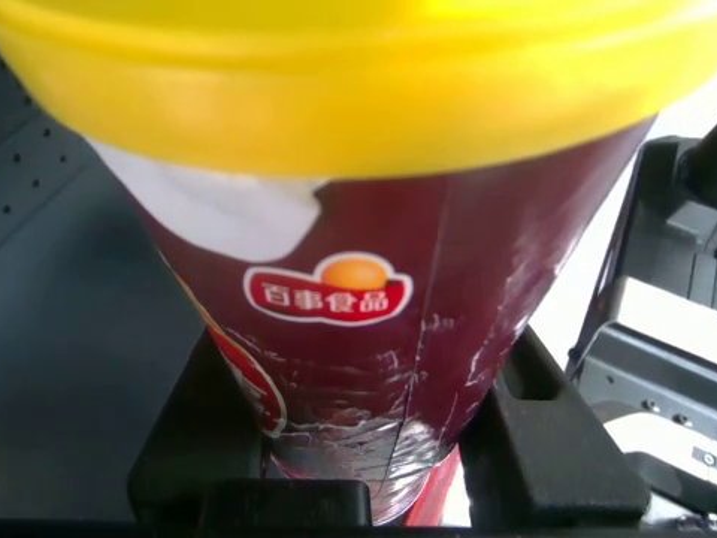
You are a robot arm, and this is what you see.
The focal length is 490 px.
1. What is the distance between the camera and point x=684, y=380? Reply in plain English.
The z-distance from the camera to point x=684, y=380 is 39.4cm.
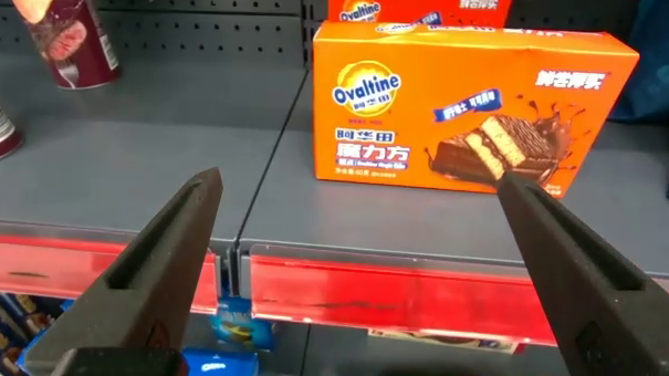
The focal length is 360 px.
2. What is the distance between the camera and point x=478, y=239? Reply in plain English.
The z-distance from the camera to point x=478, y=239 is 23.5cm.
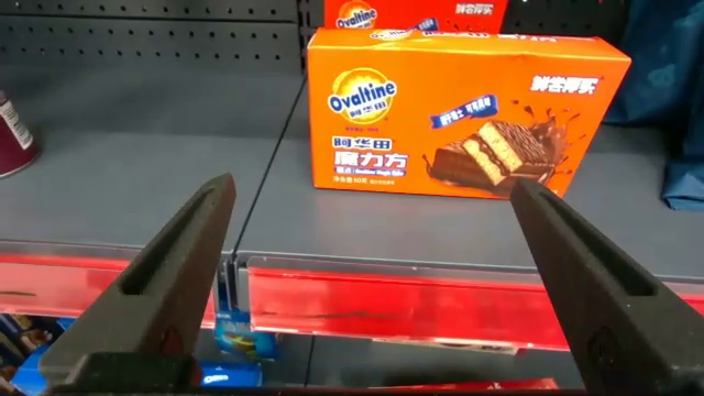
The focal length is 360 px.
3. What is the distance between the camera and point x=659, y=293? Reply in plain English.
The z-distance from the camera to point x=659, y=293 is 7.5cm.
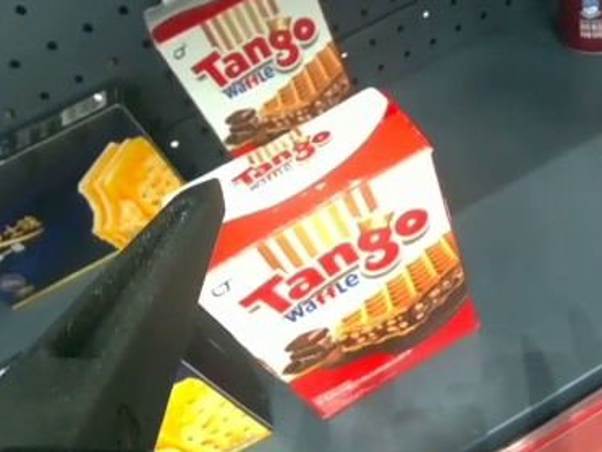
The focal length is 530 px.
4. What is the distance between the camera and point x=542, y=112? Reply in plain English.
The z-distance from the camera to point x=542, y=112 is 36.1cm.
